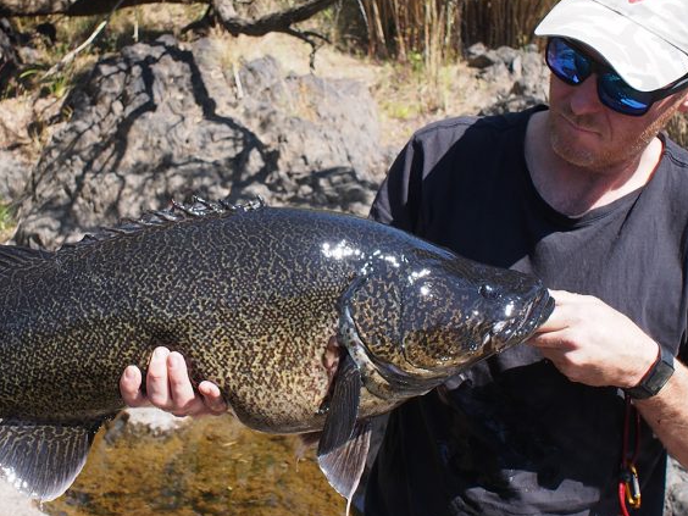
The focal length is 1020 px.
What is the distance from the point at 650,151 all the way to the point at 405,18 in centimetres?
707

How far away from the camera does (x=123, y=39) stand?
349 inches

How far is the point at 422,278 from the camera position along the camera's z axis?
2347mm

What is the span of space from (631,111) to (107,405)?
140 cm

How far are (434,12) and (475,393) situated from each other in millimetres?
6974

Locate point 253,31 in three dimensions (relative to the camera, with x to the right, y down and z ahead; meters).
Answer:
(-0.66, -1.64, 7.32)

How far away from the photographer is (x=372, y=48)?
30.4ft

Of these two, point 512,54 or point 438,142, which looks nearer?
point 438,142

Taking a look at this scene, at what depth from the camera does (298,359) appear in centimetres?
234

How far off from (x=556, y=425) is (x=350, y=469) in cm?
48

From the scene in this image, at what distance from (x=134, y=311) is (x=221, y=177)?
189 inches

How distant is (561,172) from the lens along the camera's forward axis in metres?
2.38

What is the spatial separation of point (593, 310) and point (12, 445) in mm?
1450

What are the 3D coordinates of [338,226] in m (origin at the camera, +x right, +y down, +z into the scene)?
(-0.01, -0.07, 2.37)

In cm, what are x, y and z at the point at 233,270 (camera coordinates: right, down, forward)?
(-26, 3, 236)

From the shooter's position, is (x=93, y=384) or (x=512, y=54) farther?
(x=512, y=54)

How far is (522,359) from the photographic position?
2.38 meters

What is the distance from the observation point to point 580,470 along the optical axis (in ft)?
7.71

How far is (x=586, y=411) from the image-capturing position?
2.35 m

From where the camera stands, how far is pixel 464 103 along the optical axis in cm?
854
